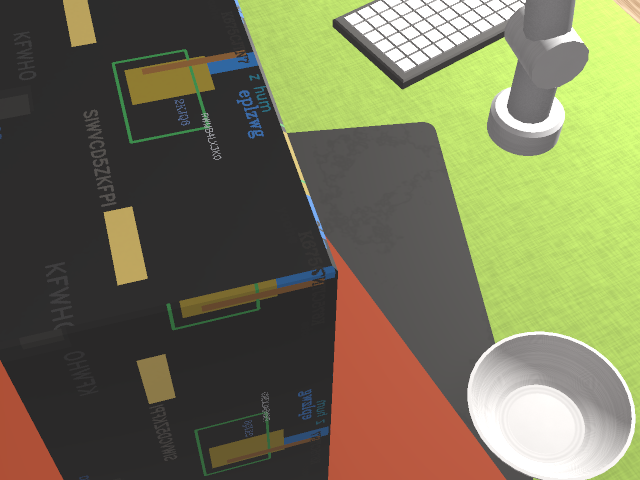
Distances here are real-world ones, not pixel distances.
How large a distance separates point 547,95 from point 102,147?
31.23 inches

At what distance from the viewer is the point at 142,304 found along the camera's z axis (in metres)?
0.149

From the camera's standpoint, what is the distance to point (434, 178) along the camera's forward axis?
93.5 centimetres

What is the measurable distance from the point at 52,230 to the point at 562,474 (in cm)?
64.1

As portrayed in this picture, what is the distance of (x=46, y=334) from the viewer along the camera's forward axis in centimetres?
14.6

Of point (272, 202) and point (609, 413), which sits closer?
point (272, 202)

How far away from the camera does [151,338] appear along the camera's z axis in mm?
154

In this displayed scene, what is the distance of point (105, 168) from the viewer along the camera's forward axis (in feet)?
0.548

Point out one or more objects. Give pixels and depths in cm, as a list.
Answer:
- bowl (551, 406): 77.6 cm

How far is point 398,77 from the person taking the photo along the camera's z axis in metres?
1.007

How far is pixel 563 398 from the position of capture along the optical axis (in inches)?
30.72

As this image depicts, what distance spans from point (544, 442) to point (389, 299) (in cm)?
18.7

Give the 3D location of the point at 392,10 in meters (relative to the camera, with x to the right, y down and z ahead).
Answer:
(0.085, -0.268, 1.070)

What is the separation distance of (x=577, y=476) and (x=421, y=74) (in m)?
0.483

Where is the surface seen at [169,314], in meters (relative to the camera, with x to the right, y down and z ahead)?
(-0.025, 0.012, 0.150)

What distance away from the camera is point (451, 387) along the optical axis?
790 millimetres

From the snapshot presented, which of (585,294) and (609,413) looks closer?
(609,413)
